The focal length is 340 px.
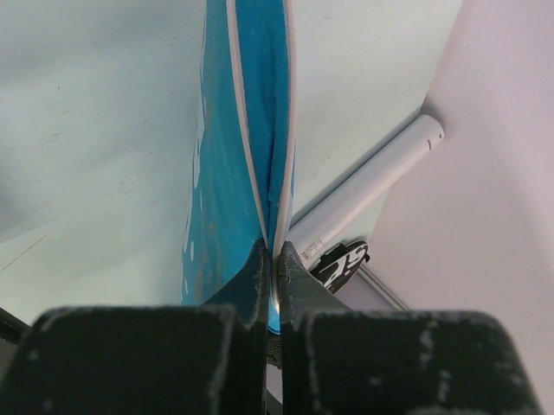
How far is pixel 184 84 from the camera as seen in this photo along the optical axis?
12.10 inches

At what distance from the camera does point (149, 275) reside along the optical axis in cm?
44.9

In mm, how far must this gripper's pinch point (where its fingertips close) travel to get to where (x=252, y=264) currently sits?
35

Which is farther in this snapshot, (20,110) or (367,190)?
(367,190)

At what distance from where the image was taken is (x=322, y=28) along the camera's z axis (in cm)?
37.1

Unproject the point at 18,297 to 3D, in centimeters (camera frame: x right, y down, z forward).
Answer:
(-26.7, 9.0, 34.2)

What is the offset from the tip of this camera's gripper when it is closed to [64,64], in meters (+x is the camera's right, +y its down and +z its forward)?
(-0.151, -0.121, 0.088)

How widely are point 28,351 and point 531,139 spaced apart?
2.211 ft

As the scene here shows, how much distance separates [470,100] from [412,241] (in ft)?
1.335

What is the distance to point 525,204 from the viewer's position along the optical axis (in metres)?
0.595

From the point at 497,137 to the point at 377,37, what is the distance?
11.86 inches

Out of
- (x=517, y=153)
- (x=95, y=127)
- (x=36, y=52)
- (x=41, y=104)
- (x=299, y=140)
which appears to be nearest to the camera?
(x=36, y=52)

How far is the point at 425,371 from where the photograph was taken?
3.1 cm

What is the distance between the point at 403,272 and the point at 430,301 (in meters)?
0.104

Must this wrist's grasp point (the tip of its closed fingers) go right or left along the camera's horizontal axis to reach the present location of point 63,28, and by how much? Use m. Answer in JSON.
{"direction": "left", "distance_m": 0.144}

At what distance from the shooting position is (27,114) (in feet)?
0.798

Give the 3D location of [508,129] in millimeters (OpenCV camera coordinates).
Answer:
(381, -135, 558)

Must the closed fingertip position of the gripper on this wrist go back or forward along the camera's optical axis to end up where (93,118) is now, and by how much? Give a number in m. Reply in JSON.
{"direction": "forward", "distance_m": 0.125}

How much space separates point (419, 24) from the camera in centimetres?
47.9

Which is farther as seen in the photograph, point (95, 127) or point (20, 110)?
point (95, 127)

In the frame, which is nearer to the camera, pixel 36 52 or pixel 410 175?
pixel 36 52

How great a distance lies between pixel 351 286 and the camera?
1.121 metres

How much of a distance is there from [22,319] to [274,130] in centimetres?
39.1

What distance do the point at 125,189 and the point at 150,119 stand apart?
7.9cm

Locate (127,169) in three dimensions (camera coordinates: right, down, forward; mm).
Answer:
(-147, -40, 325)

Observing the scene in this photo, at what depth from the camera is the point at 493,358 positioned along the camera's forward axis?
3.2cm

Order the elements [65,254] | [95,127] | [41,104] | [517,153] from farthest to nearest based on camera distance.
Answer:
[517,153] > [65,254] > [95,127] > [41,104]
